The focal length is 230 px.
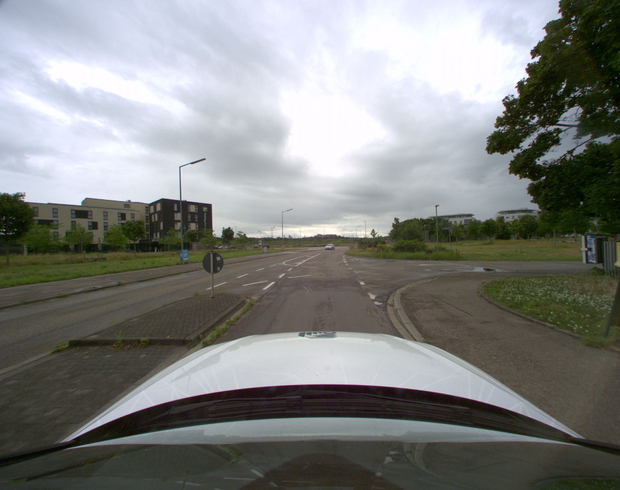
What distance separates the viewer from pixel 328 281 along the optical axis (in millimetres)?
9914

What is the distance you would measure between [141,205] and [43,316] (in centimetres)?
8901

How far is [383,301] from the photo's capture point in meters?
6.39

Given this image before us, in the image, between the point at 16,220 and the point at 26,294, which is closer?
the point at 26,294

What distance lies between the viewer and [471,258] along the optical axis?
67.8ft

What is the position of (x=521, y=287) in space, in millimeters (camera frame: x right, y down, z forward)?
(5725, 1205, 6406)

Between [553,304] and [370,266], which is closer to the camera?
[553,304]

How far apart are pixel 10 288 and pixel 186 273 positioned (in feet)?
21.4

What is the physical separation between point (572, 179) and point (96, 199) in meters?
95.9

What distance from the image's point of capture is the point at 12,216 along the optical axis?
64.2ft

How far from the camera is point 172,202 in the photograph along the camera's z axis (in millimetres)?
72706

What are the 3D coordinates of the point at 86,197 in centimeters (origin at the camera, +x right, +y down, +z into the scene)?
(-6572, -1304, 6688)

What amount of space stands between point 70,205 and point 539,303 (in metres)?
93.3

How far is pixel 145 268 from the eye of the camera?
16336mm

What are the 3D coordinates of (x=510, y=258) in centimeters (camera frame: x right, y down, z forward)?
(1637, 127, 1932)

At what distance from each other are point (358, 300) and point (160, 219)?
8223 cm

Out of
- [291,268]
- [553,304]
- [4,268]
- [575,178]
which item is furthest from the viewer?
[4,268]

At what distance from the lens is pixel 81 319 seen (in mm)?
5218

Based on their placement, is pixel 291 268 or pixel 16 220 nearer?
pixel 291 268

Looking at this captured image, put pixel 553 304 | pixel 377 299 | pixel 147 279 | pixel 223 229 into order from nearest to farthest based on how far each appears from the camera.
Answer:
pixel 553 304 < pixel 377 299 < pixel 147 279 < pixel 223 229

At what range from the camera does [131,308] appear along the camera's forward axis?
6.19 meters

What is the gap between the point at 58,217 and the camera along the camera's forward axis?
199 feet

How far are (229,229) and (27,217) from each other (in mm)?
35408
